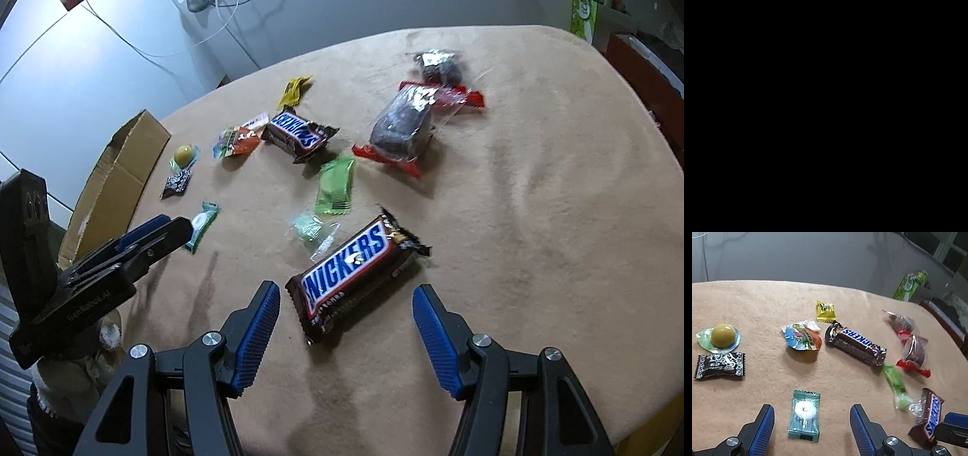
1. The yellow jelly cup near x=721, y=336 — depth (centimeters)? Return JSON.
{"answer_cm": 15.0}
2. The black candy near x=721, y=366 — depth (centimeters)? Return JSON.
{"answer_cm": 13.0}
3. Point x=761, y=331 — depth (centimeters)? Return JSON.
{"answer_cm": 19.0}
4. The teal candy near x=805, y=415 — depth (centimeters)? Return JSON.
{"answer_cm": 13.4}
